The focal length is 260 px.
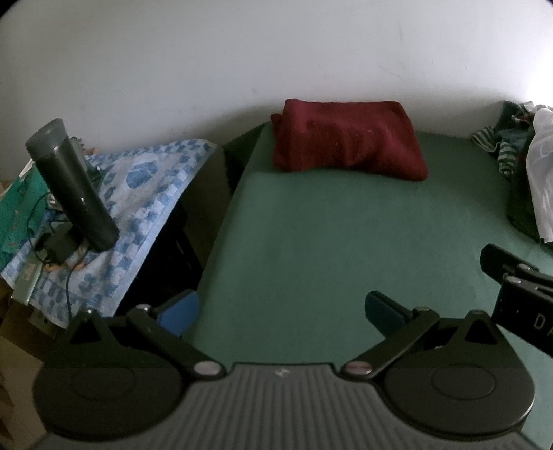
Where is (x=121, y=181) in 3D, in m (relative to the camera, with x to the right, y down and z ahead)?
(-0.322, -0.092, 0.423)

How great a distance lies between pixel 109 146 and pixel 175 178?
0.400m

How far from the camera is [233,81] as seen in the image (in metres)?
0.468

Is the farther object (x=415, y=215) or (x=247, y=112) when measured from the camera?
(x=247, y=112)

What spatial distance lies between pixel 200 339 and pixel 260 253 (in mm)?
114

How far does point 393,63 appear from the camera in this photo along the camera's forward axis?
0.401 m

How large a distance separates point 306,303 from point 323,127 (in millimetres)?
258

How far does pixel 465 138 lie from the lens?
483 mm

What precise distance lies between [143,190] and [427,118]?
608 mm

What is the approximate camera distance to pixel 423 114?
0.466 metres

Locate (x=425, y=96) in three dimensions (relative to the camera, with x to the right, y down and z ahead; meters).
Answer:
(0.305, -0.286, 0.436)

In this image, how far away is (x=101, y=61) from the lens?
16.01 inches

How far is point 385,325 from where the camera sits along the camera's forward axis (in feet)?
0.356

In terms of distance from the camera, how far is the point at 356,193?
344mm

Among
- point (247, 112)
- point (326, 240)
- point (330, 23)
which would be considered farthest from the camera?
point (247, 112)

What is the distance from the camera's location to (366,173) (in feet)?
1.233

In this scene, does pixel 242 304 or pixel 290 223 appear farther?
pixel 290 223

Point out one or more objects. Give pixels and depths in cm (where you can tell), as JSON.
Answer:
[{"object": "folded dark red garment", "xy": [349, 140], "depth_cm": 34.4}, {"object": "dark cylindrical flask", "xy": [72, 183], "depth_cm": 23.6}, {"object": "green cloth-covered table", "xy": [328, 242], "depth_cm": 28.7}, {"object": "blue patterned cloth", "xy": [145, 194], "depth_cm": 39.9}, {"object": "charger", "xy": [58, 247]}]
